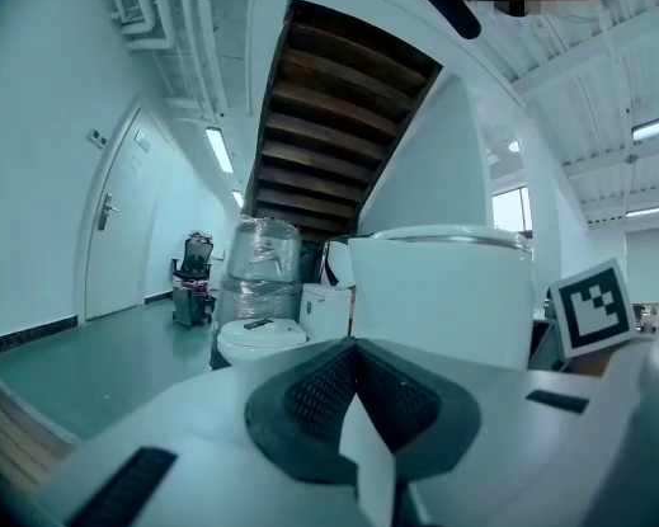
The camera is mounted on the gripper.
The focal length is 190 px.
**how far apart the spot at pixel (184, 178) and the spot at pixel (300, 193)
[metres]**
2.210 m

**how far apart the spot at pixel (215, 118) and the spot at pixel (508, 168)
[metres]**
4.344 m

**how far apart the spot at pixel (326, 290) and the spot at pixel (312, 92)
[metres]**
1.611 m

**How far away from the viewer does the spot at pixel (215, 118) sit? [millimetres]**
1837 mm

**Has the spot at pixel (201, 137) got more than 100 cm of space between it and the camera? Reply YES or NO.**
YES

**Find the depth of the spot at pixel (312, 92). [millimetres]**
1266 mm

